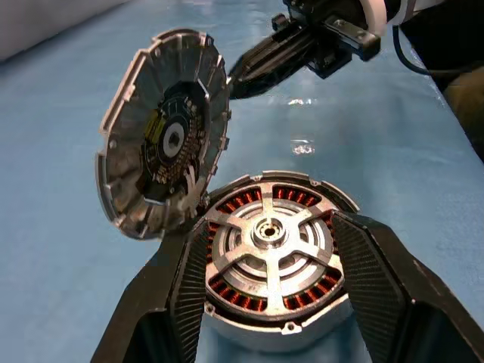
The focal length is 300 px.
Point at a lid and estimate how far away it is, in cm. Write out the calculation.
Pixel: (163, 130)
Endpoints: (119, 228), (210, 37)
Span in the image = √((210 − 119)² + (228 − 37)²) = 212 px
True span ≈ 8.0 cm
Depth = focal length × true span / span in the image = 300 × 8.0 / 212 = 11.3 cm
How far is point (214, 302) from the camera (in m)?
0.12
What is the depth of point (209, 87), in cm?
13.2
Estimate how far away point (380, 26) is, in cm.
18.0
